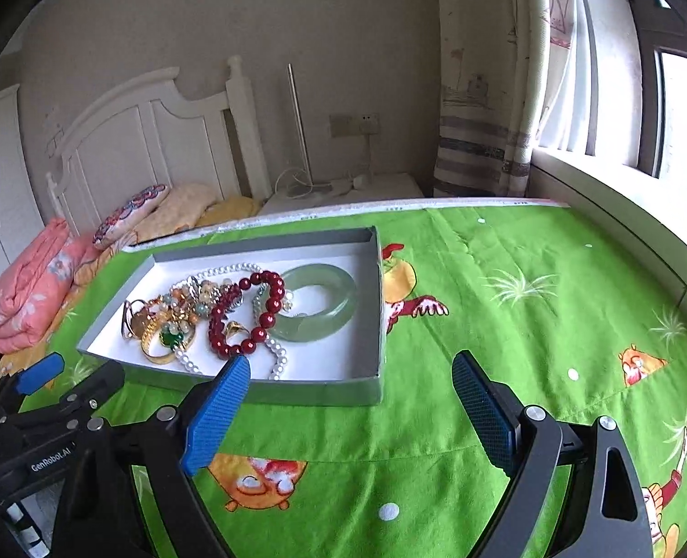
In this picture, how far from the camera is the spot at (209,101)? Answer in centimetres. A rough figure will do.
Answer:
79 centimetres
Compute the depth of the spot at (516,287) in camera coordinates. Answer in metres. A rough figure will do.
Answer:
0.21 metres
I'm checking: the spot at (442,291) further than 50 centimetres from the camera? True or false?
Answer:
false
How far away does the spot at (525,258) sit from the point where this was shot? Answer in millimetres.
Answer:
245 millimetres
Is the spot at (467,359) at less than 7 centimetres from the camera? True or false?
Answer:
false
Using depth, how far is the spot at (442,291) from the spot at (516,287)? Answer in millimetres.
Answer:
71 millimetres
